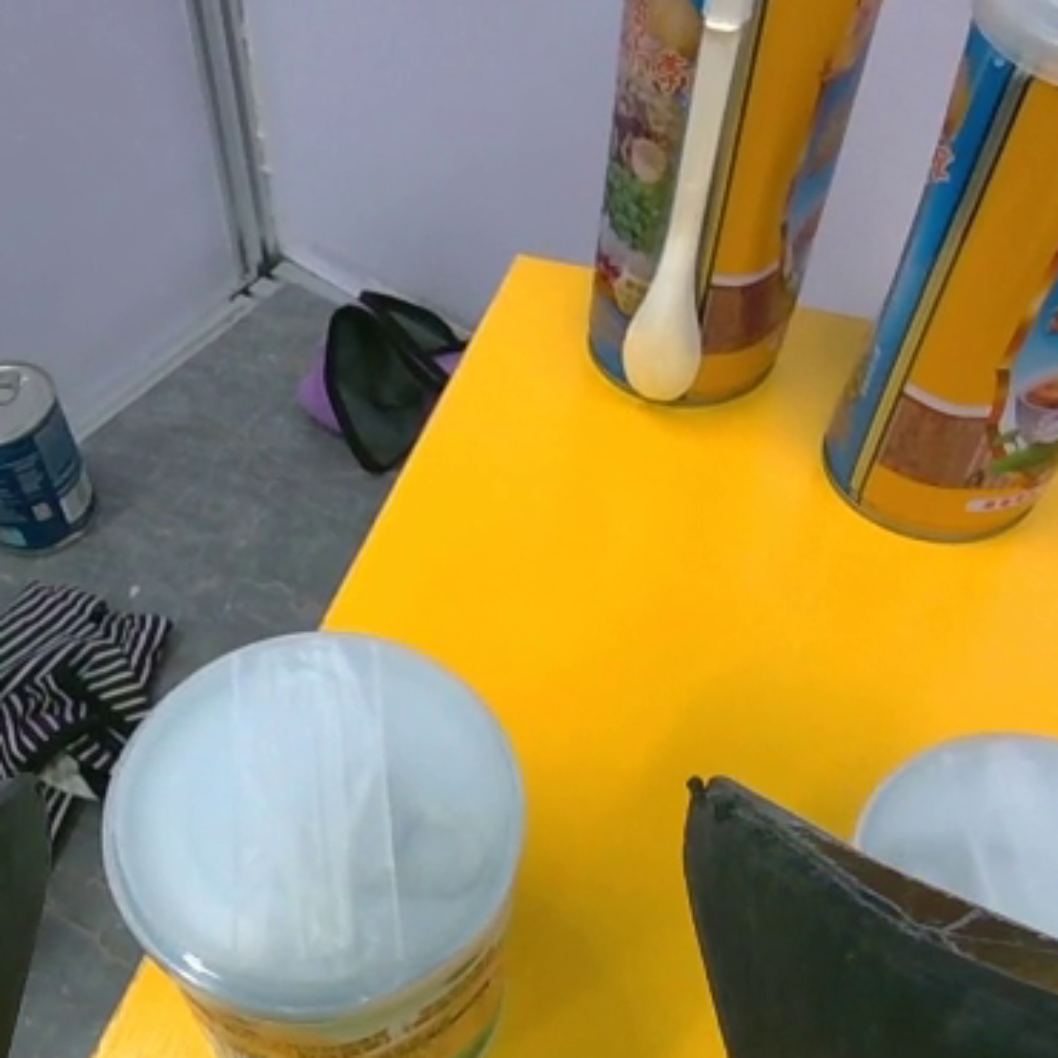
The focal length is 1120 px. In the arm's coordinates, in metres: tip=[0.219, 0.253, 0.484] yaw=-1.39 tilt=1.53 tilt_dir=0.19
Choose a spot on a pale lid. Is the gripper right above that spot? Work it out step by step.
Pale lid: at (313, 824)
Spot straight below the gripper: (381, 939)
Gap right in the image ~ -0.011 m
Gap up in the image ~ 0.020 m
Image right, in the arm's axes = (cos(yaw), sin(yaw)) = (cos(-1.39), sin(-1.39)) = (0.180, -0.984)
Image up, in the arm's axes = (-sin(yaw), cos(yaw)) = (0.984, 0.180)
Move = gap right * image right + gap up * image up = -0.011 * (0.180, -0.984) + 0.020 * (0.984, 0.180) = (0.018, 0.014) m
Goal = tip + move = (0.219, 0.253) + (0.018, 0.014) = (0.237, 0.267) m
Length of the move = sqrt(0.018**2 + 0.014**2) = 0.023 m
Lined up (within 0.02 m)? 0.023 >= 0.02, so no
